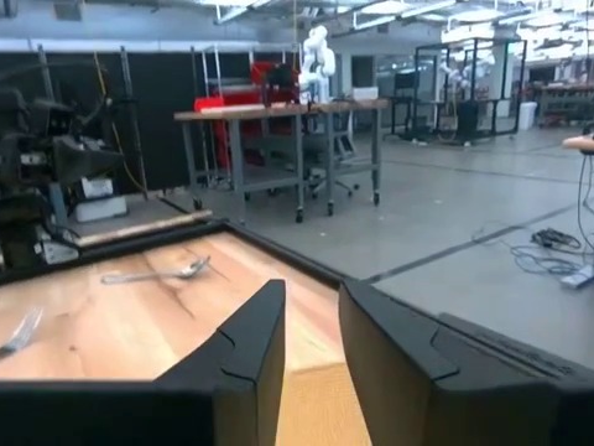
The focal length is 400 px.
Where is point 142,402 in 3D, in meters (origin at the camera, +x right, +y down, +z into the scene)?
(-0.013, 0.015, 0.033)

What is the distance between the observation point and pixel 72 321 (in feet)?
1.623

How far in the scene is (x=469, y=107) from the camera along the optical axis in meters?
5.662

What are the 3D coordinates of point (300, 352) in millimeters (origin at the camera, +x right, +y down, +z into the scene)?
(3, 135, 418)

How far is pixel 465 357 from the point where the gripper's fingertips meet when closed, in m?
0.050

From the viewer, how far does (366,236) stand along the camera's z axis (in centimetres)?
311.4

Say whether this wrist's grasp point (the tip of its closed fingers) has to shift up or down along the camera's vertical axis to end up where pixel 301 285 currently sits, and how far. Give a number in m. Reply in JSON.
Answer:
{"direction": "down", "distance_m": 0.069}

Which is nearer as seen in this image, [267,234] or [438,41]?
[267,234]

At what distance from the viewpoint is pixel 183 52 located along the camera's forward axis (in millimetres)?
4260

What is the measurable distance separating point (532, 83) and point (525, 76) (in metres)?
0.141

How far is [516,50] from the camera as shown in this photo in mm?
5422

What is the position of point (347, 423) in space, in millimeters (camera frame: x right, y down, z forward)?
(40, 161, 323)

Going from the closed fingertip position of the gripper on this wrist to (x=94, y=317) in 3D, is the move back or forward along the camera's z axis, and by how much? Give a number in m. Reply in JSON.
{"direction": "forward", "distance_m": 0.394}

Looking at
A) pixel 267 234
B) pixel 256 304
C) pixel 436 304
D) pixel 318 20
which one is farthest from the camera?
pixel 318 20

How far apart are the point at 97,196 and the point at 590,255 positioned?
4144mm

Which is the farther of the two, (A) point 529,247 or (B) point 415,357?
(A) point 529,247

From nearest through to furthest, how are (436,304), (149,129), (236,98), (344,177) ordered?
(436,304) → (236,98) → (149,129) → (344,177)

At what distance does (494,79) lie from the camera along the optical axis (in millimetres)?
5602

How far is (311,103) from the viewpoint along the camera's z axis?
3.355m

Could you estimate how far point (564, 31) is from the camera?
17.062 ft

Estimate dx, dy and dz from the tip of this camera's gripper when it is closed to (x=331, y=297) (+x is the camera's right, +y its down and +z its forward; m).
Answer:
(0.040, 0.079, 0.421)

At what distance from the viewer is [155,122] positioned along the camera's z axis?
423.1cm

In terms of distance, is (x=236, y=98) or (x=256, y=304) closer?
(x=256, y=304)

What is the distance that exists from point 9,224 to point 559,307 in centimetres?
227.1

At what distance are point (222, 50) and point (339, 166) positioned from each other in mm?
1977

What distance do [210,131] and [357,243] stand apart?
228.0 cm

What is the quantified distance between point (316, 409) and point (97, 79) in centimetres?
425.6
